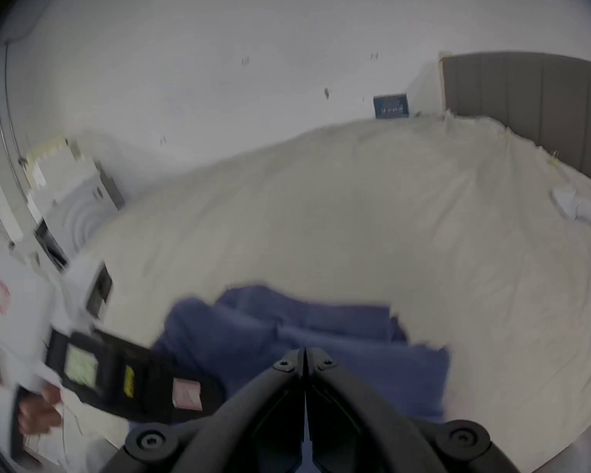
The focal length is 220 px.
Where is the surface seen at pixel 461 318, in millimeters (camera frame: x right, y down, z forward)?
(155, 74, 155)

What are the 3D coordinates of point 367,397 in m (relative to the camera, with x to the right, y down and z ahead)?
(0.023, 0.053, 0.057)

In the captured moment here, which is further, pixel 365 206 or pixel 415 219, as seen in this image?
pixel 365 206

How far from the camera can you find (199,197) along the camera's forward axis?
2.080ft

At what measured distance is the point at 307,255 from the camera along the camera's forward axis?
287 mm

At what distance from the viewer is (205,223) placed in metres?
0.461

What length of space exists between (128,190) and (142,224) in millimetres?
1031

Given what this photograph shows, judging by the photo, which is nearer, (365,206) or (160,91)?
(365,206)

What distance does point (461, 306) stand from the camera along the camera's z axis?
6.46 inches

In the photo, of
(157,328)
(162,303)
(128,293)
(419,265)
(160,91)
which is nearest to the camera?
(419,265)

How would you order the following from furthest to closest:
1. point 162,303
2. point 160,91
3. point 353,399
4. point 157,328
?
point 160,91 → point 162,303 → point 157,328 → point 353,399

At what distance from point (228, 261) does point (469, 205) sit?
14.77 inches

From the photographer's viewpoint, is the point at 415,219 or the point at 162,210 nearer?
the point at 415,219

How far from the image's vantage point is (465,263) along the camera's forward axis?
7.72 inches

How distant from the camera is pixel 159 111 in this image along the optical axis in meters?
1.015

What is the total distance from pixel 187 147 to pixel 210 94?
340 mm

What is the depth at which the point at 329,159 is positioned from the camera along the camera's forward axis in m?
0.541

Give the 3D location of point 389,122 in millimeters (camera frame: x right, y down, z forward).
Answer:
(370, -466, 761)

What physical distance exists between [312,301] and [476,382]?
0.179m

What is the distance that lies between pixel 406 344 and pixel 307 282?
13.1 cm

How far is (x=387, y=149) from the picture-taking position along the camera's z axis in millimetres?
496

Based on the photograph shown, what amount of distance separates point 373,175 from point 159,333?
453mm

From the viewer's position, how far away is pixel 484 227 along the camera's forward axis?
218 mm
